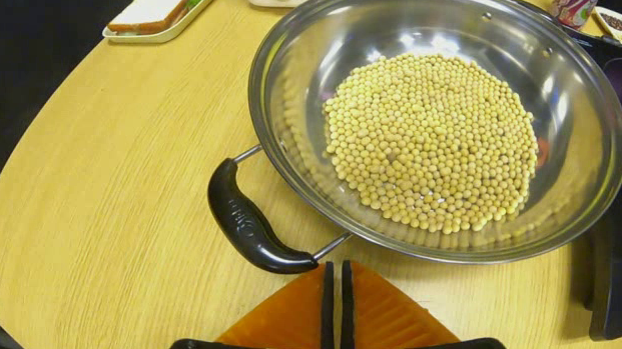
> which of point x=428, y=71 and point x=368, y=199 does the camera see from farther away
point x=428, y=71
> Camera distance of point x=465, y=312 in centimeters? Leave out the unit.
16.5
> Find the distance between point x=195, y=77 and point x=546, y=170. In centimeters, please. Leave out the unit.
32.5
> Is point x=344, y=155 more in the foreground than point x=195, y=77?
yep
